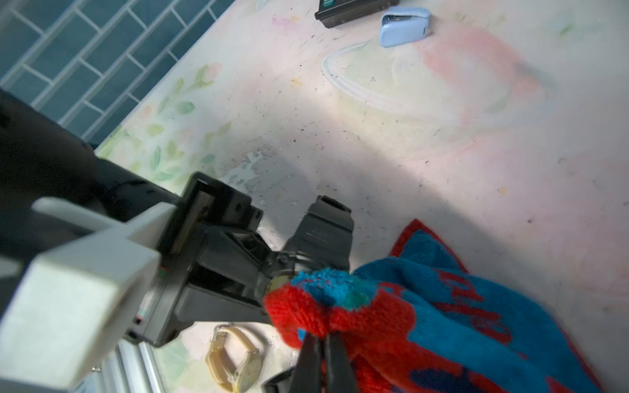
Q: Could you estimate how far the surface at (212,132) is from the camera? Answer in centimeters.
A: 37.1
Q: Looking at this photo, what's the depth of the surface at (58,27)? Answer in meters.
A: 0.378
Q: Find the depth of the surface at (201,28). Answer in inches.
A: 19.5
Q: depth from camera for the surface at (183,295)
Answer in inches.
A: 5.0
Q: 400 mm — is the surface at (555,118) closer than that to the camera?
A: Yep.
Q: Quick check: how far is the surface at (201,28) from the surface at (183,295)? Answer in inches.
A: 23.1
